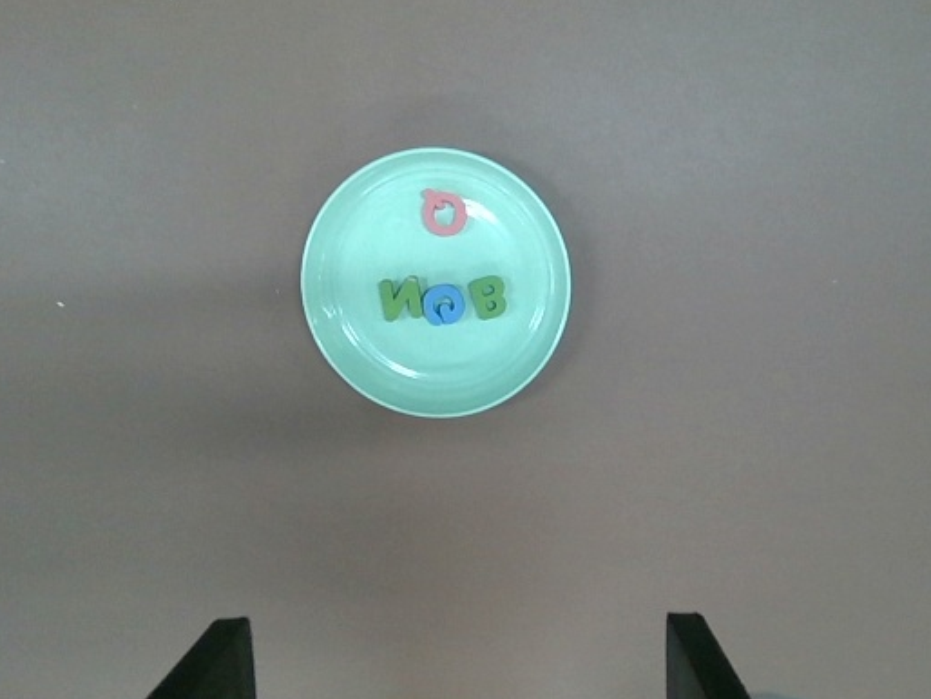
Edge to edge, how wide is the mint green plate? Answer in a sentence. Answer: It measures about 198 mm.
